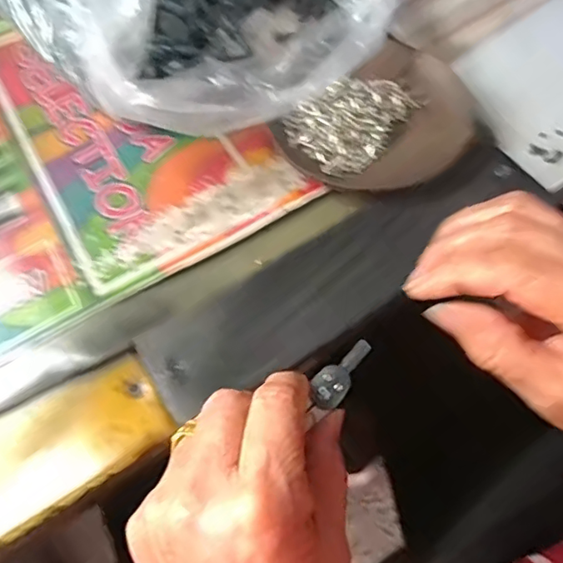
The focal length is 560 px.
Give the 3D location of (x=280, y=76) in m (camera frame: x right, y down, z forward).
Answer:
(-0.001, -0.122, 0.319)

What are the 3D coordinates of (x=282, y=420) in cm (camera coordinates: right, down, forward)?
(0.0, 4.7, 19.7)

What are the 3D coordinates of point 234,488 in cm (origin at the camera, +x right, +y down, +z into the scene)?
(-1.5, 6.3, 17.9)

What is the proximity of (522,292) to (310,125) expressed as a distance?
157mm

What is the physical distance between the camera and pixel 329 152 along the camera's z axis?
1.015 ft

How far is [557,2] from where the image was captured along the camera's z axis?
1.262 ft

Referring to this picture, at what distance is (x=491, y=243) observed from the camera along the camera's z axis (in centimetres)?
22.6

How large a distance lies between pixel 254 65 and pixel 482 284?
0.197 metres

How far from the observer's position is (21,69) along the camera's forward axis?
1.146ft

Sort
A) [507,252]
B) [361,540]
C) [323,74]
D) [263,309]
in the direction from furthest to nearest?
[361,540], [323,74], [263,309], [507,252]

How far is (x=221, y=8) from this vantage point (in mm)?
366

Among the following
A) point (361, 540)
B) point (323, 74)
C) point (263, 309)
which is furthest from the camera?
point (361, 540)

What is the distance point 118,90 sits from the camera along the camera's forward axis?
0.860ft

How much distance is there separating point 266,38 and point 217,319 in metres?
0.201

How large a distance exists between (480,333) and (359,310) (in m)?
0.069

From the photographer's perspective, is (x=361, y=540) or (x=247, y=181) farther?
(x=361, y=540)

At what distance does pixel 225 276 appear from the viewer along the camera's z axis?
0.292 meters

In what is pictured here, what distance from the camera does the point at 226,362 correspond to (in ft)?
0.896

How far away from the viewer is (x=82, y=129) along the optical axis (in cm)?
33.1

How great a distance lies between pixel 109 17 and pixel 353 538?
0.410m

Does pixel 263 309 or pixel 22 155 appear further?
pixel 22 155

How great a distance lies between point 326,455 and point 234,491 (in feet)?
0.181
